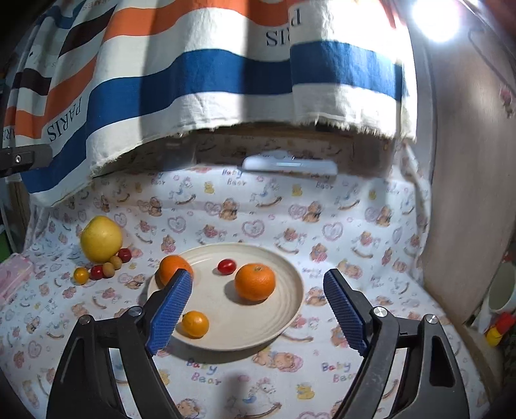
Input: If the fingers spread to 3 centimetres, is the small orange fruit at (255,279) too wide for them? (Y/N)
Output: Y
Input: Looking through the camera, how would the plate at (241,323) have to move, left/right, up/down and forward/back, to end up at the striped towel at (312,55)? (Unit: centimeters) Count right and up and forward as positive.
Output: 8.6, 31.6, -2.2
Input: how far and which way, in camera directions (left/right, up/down, forward/back), is the small orange fruit at (255,279) from the plate at (241,323)? (Unit: centimeters) Positive means right and up and forward.
Output: 1.6, 4.7, 2.0
